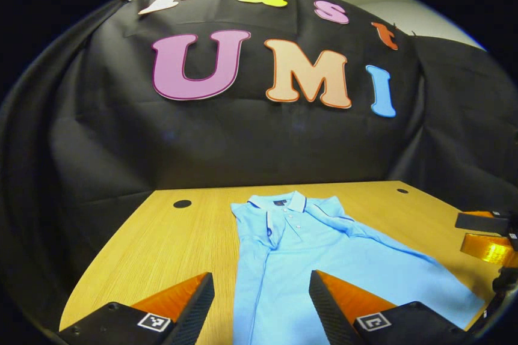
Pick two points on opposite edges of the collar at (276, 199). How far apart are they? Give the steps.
Real size ≈ 15.9 cm
Edge pixels: (250, 198), (305, 202)
Apparent size = √((305 − 250)² + (202 − 198)²) = 55 px
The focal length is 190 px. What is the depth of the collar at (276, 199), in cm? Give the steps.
Depth = focal length × real size / apparent size = 190 × 15.9 / 55 = 54.9 cm
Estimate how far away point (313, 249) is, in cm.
32.5
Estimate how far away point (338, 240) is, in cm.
35.3
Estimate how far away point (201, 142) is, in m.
0.553
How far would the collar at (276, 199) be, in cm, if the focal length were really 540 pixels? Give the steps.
Depth = focal length × real size / apparent size = 540 × 15.9 / 55 = 156.1 cm
